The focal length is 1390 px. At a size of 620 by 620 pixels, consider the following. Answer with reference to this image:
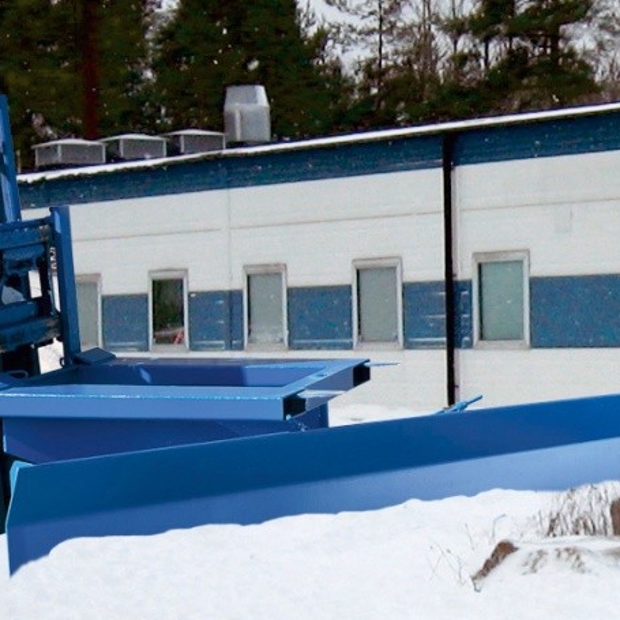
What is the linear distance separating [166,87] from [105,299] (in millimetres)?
22852

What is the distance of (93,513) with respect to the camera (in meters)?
8.14

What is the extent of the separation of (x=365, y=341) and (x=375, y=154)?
2.49 m

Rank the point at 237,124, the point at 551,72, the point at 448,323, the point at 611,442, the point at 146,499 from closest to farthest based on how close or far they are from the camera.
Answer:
the point at 146,499 → the point at 611,442 → the point at 448,323 → the point at 237,124 → the point at 551,72

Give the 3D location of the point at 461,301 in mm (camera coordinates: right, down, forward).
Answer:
(1907, -103, 17555)

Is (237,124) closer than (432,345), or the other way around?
(432,345)

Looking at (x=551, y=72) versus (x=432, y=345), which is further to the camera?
(x=551, y=72)

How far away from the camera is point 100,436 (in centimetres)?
896

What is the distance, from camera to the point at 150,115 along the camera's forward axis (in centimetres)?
4405

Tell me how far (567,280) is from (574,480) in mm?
6846

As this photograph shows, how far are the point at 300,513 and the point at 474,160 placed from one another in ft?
30.5

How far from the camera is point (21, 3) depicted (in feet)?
132

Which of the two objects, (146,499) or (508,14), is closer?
(146,499)

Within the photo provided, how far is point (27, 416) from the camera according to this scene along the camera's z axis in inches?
348

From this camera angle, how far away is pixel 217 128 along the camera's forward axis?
140ft

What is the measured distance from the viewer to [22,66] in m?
40.7

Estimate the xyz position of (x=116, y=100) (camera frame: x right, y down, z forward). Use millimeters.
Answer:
(-5659, -6136, 40632)

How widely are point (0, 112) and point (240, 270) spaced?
9.22 m

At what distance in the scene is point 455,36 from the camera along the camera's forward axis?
43.2m

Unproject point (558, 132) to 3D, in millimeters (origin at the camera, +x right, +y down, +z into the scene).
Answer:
(2953, -2109, 16634)

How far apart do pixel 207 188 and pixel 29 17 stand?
22.8 metres

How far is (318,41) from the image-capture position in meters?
45.4

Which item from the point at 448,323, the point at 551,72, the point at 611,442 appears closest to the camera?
the point at 611,442
